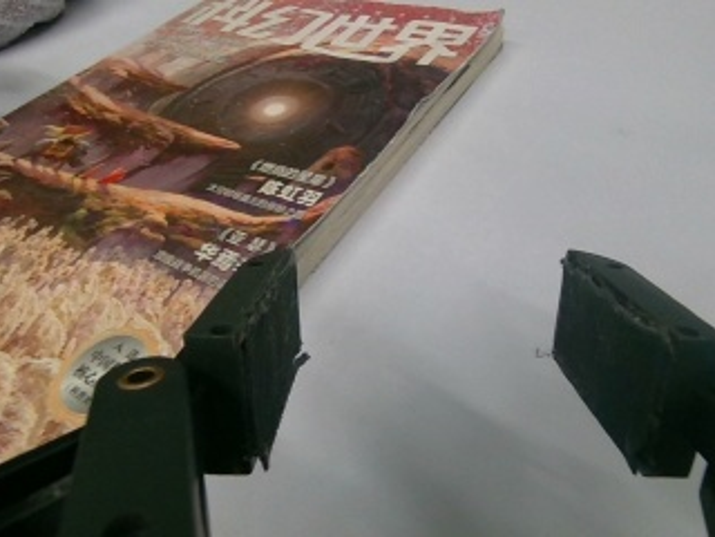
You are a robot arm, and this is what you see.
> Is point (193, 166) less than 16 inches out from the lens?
yes
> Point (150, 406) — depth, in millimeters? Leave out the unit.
62
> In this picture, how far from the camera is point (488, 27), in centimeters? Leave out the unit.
21.9
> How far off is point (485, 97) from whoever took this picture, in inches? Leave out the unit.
8.3
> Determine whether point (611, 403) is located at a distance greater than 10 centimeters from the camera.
no
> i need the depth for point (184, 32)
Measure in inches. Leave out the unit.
10.7
